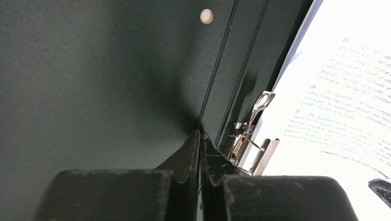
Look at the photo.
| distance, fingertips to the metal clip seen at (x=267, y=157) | 2.1 inches |
